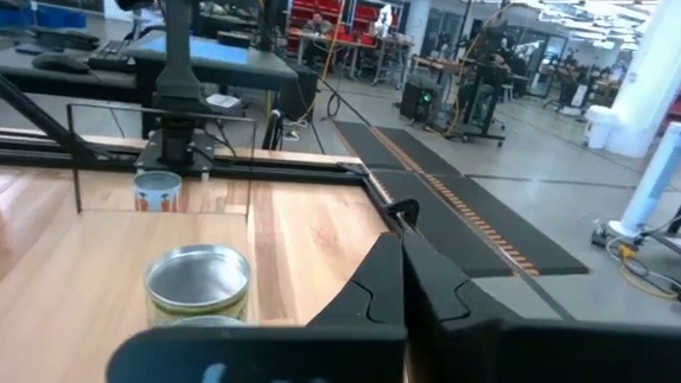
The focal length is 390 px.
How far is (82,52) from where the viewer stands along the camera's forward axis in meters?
1.184

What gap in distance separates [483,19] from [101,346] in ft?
17.811

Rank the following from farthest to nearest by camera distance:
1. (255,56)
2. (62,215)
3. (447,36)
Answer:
(447,36) → (255,56) → (62,215)

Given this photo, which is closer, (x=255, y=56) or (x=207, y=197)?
(x=207, y=197)

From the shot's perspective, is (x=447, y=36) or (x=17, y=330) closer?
(x=17, y=330)

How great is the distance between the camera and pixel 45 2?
4.283 metres

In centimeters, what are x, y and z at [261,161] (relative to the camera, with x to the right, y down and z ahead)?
(-16.5, -6.3, 81.9)

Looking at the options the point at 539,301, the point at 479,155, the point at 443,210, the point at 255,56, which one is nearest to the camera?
the point at 255,56

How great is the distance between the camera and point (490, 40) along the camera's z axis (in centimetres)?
458.2

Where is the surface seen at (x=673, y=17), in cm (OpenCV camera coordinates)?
(358.2, -187.8, 392.9)

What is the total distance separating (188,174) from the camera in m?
0.721

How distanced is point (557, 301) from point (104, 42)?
2321mm

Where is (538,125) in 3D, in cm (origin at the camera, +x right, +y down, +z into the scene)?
(273.1, -91.8, 517.6)

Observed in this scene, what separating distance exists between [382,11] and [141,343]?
5371mm

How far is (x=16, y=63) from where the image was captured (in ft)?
3.204

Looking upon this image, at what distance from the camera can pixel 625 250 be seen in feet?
8.744

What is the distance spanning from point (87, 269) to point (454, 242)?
222.8 cm

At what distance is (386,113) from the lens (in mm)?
5155

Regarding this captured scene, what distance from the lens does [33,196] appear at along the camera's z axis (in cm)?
58.7

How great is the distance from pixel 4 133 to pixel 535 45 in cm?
543.0

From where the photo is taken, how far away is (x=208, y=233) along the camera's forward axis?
0.493 meters

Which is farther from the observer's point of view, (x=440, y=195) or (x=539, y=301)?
(x=440, y=195)

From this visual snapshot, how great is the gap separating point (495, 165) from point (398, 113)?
1.775 m
